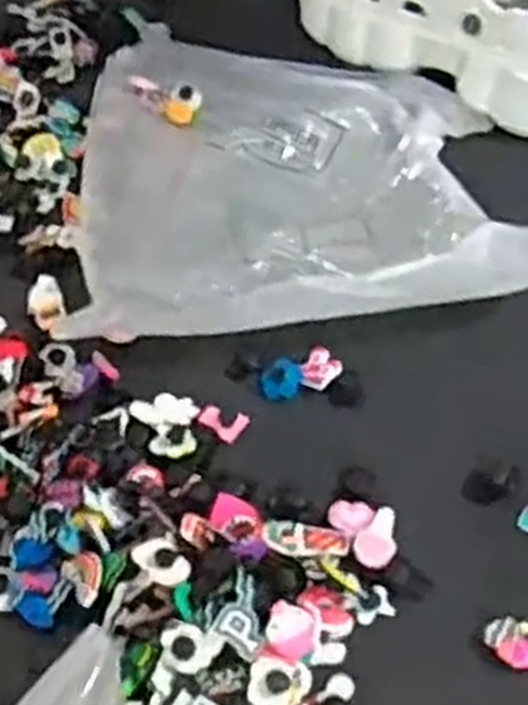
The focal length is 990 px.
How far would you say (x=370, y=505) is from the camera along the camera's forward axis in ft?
1.750

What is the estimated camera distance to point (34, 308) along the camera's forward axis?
2.105 ft

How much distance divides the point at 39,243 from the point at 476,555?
35.8 centimetres

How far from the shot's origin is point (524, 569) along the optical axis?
0.517 meters

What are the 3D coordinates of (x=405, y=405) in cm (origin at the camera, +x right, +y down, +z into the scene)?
(8.2, 3.2, 58.5)

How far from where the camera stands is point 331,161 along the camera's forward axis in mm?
751

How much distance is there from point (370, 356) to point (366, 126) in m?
0.233

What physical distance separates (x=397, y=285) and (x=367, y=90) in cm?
26.9

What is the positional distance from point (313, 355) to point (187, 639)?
0.218 metres

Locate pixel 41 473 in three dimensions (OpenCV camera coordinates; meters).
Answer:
(-0.121, 0.066, 0.528)

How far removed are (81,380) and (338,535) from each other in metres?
0.184

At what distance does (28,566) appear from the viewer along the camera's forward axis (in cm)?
49.1

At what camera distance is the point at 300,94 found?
0.800 metres

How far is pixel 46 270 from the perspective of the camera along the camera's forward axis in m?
0.666

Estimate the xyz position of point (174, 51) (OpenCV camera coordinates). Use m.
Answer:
(-0.074, -0.240, 0.833)

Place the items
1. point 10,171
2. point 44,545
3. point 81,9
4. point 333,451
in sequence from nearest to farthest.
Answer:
point 44,545
point 333,451
point 10,171
point 81,9

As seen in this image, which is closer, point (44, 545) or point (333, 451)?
point (44, 545)

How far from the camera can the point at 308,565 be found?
19.69 inches

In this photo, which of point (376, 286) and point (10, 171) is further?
point (10, 171)

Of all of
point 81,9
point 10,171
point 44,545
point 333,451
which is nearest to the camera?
point 44,545

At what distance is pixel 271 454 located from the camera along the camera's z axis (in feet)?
1.838

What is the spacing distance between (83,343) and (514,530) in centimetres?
27.7
